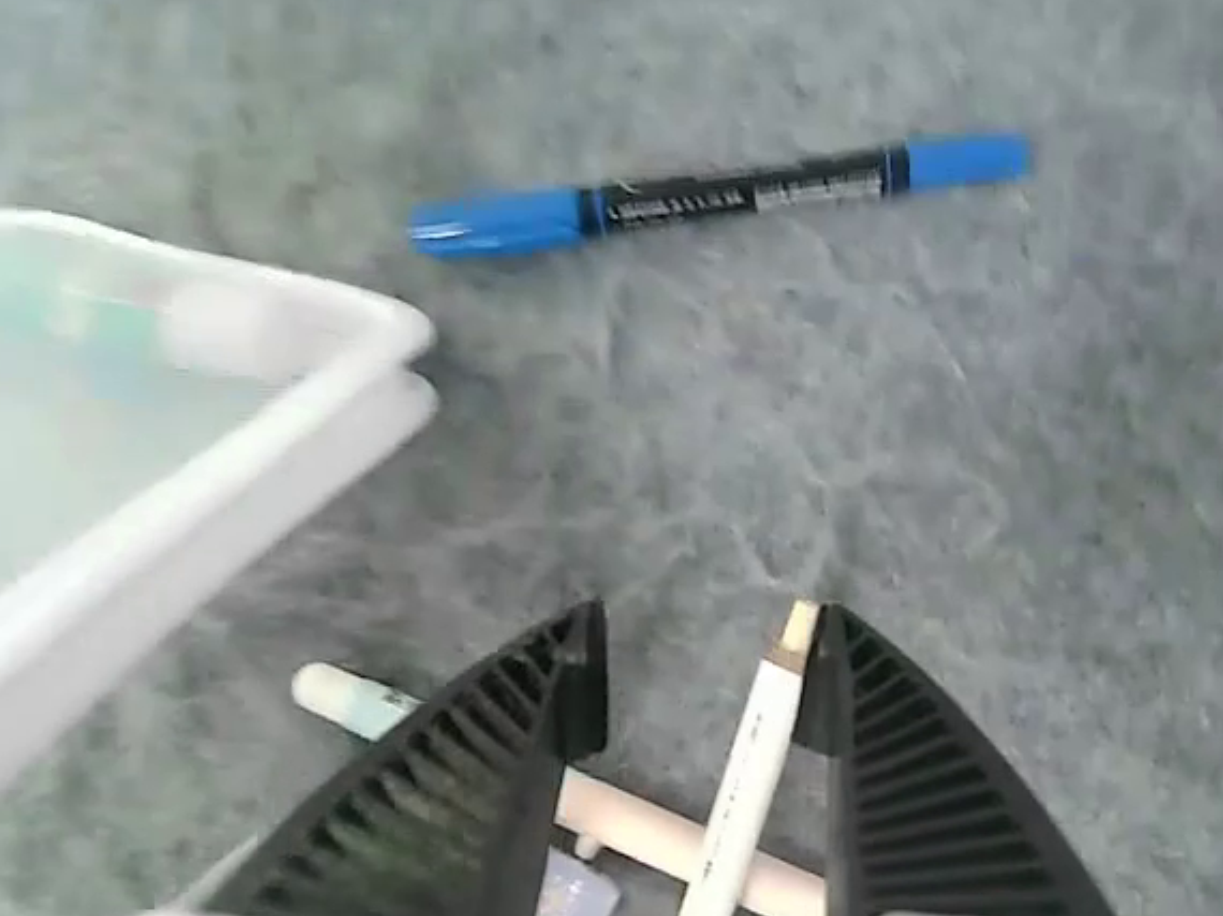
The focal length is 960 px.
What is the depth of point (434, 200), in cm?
24.5
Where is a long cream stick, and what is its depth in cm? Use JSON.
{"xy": [739, 814], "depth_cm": 19.6}
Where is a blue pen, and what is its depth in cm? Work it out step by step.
Position in the image: (713, 191)
Opposite edges: (410, 236), (1031, 156)
Span in the image = sqrt((1031 - 410)^2 + (236 - 156)^2) = 626 px
True span ≈ 14.9 cm
Depth = focal length * true span / span in the image = 960 * 14.9 / 626 = 22.8 cm
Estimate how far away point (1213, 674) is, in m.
0.209
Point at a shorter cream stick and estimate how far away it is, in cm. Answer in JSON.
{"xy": [638, 826], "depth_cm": 21.4}
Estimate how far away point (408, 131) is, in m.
0.249
